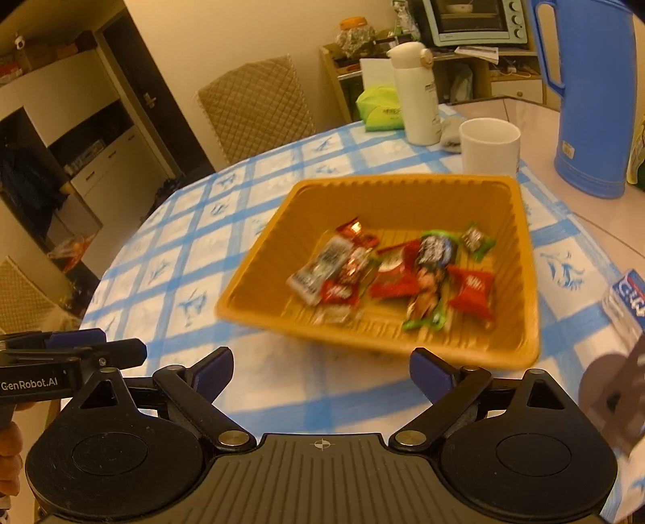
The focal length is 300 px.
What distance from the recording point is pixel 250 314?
25.8cm

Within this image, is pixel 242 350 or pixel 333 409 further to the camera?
pixel 242 350

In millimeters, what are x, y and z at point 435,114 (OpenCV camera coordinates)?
(195, -284, 438)

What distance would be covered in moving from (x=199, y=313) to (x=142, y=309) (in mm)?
144

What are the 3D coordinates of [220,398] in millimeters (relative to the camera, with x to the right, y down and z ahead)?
(-107, 126, 286)

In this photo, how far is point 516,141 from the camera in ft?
0.920

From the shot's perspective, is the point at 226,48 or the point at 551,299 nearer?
the point at 551,299

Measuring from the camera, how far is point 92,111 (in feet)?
6.031

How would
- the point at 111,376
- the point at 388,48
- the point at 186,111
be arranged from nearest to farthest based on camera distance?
the point at 111,376 → the point at 388,48 → the point at 186,111

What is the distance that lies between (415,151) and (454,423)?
0.508 metres

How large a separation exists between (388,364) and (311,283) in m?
0.119

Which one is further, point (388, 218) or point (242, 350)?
point (388, 218)

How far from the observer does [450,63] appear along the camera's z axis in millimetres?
994

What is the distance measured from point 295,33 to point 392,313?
4.455ft

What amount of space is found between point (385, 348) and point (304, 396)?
0.105 m

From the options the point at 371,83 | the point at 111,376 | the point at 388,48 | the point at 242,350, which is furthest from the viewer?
the point at 388,48

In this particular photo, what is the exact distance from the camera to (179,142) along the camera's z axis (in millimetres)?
2800

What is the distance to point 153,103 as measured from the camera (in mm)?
2424

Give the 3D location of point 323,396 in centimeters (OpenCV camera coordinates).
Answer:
(0.1, 10.6, 25.7)

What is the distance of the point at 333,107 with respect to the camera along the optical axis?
1304 mm

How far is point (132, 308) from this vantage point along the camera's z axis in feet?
1.470

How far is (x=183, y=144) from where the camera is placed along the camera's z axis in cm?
282.6

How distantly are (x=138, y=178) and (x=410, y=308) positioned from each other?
304.4 centimetres
